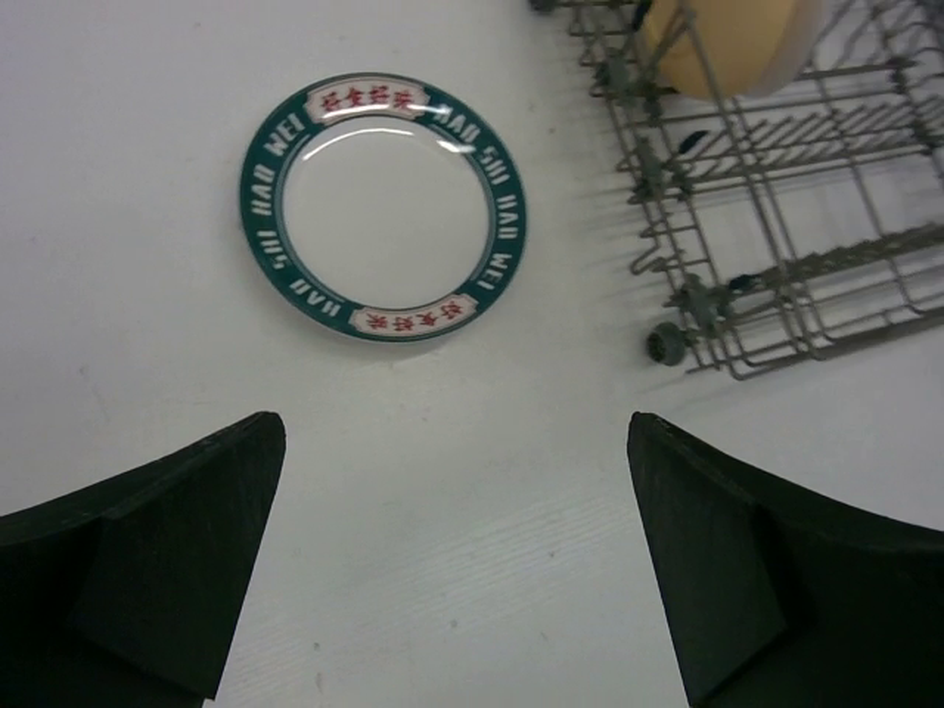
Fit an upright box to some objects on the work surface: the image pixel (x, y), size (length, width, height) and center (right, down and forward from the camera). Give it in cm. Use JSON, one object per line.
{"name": "white plate green rim", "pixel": [280, 137], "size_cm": [19.6, 19.4, 3.6], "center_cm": [-6.1, -10.4, 42.1]}

